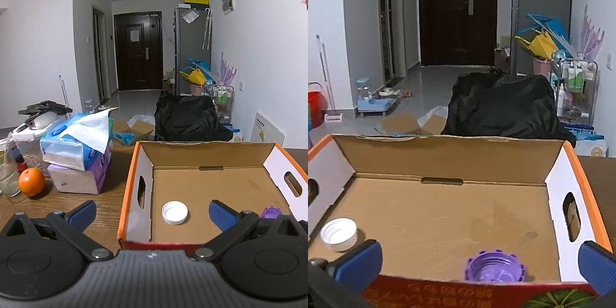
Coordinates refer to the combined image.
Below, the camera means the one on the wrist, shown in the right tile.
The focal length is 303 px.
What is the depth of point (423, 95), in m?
3.183
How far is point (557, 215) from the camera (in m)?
0.331
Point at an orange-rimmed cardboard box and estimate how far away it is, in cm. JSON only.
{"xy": [592, 203], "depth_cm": 25.9}
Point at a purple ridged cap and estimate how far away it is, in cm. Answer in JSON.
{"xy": [495, 267], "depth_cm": 26.6}
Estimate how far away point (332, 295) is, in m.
0.067
